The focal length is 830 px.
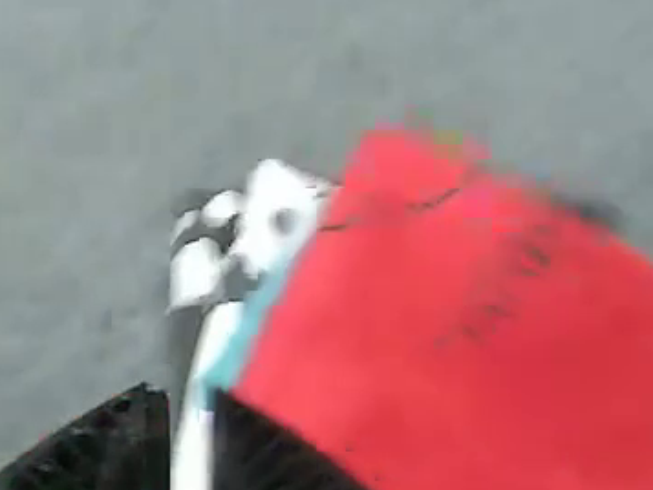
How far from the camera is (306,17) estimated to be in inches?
13.34

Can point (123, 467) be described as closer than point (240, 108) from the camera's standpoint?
Yes

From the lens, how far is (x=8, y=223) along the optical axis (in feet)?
0.998

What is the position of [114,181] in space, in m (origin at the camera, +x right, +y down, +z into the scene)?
(-0.081, -0.025, 0.315)

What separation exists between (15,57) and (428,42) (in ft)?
0.535

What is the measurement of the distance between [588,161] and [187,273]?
16.7cm

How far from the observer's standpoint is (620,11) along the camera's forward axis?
36.3 cm

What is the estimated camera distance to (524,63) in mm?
352

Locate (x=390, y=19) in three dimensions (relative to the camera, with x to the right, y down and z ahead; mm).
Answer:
(25, -90, 345)

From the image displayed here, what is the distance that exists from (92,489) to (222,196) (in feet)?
0.689

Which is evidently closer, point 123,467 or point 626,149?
point 123,467

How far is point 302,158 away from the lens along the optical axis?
33.0 cm

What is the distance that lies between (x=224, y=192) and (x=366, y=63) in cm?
7.9

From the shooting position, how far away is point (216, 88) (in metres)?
0.328

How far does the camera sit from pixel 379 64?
1.119ft

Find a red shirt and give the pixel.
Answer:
[483,436]

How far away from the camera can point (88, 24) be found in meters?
0.322
